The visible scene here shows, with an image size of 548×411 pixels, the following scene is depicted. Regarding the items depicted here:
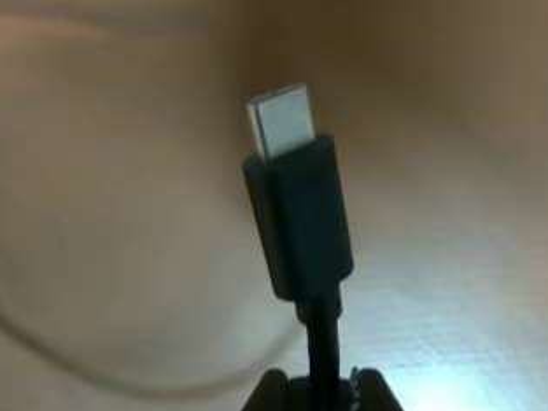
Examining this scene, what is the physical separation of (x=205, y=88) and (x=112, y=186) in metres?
0.042

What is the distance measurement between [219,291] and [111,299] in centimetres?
3.5

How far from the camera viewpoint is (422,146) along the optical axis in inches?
6.45

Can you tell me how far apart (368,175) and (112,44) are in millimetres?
86

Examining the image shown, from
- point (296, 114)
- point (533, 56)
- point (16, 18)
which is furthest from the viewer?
point (16, 18)

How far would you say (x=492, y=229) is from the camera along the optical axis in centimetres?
16.4

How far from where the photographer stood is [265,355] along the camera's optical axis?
0.179 m

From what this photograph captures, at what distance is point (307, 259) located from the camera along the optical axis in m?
0.077

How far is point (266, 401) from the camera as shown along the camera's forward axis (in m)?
0.081

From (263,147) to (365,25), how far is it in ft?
0.339

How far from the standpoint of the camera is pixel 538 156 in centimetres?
15.9

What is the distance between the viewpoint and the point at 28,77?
7.05 inches

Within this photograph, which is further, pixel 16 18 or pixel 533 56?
pixel 16 18

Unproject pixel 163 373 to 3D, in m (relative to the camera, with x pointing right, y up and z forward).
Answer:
(-0.035, -0.054, 0.186)

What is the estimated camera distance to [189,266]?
17.9 cm

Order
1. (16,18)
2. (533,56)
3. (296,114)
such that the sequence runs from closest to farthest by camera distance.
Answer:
(296,114)
(533,56)
(16,18)

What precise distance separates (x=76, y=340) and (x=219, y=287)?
0.051m

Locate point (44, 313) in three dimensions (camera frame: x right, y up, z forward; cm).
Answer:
(-7.3, -3.5, 18.9)

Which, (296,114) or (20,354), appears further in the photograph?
(20,354)

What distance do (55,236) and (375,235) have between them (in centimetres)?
10.0

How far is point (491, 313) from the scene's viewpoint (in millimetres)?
167

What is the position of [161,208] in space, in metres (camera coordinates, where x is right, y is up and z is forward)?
(-0.034, -0.001, 0.178)
